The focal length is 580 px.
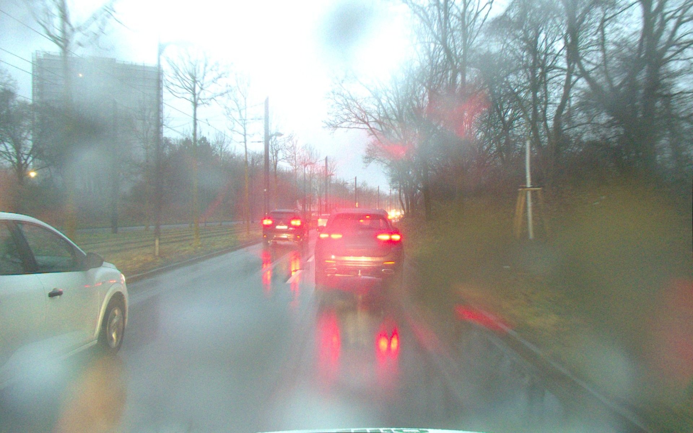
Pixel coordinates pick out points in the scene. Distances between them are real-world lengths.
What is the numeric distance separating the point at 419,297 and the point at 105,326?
6.59 meters

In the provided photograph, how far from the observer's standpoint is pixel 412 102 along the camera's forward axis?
2360cm

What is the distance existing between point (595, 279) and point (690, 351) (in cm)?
463

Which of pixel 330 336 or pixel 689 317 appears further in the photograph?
pixel 330 336

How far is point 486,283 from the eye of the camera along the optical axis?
11.0 m

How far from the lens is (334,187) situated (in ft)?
36.9

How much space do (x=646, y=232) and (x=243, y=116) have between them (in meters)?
24.8

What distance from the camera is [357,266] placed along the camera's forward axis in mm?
11231

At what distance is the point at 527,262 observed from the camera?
12.7 metres

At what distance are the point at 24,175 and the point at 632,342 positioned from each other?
62343 mm

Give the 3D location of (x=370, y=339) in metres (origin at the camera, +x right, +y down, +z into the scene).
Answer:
(0.34, 2.31, 11.12)

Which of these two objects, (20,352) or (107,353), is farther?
(107,353)

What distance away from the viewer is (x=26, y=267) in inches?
177

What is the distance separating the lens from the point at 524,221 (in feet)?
54.0

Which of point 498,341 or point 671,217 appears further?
point 671,217

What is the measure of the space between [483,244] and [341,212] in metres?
7.20

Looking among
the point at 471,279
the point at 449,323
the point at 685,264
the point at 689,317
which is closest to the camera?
the point at 689,317

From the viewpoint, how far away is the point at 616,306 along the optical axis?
805cm

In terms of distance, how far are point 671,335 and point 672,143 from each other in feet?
22.3

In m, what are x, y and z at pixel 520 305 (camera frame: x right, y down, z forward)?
(2.45, 1.28, 8.47)

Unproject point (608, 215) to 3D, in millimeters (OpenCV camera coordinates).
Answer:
(6015, 60, 13662)

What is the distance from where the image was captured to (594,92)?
43.3ft

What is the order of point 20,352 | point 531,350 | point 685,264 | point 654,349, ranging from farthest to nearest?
point 685,264 → point 531,350 → point 654,349 → point 20,352
